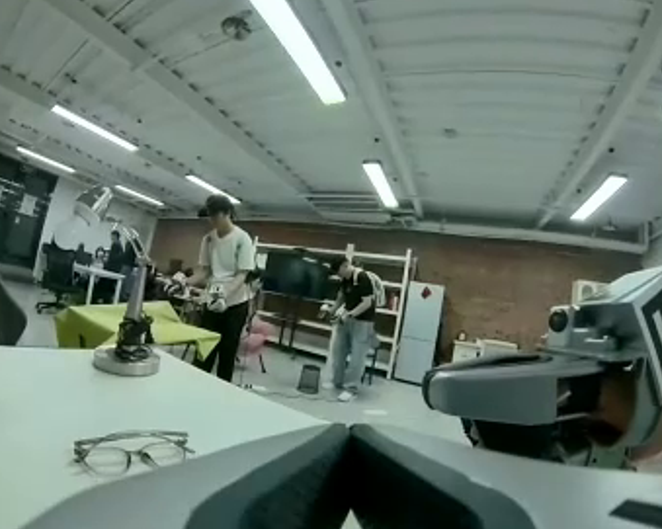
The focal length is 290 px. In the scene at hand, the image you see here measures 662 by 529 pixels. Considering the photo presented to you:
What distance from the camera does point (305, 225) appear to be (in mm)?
5486

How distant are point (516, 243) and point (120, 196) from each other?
7030 millimetres

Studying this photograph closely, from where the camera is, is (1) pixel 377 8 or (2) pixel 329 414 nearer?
(1) pixel 377 8

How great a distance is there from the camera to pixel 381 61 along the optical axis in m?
2.087

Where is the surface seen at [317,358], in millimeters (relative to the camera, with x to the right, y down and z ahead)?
(-217, 1450, 4412)

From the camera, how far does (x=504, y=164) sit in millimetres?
3098

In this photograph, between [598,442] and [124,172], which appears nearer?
[598,442]

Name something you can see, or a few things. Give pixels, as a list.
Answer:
- glasses (131, 449)

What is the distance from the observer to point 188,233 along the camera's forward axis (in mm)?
5140

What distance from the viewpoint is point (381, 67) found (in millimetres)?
2150

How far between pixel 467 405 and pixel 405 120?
3.137 metres

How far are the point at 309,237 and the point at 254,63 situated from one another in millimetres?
3361

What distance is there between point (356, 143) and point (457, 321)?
9.914 feet

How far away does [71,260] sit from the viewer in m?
3.643

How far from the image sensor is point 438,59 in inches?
76.24

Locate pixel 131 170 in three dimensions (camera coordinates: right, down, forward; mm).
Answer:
(-3674, -1748, 4773)

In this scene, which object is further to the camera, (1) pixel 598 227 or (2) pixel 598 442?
(1) pixel 598 227

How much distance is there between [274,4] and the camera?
134.8 centimetres
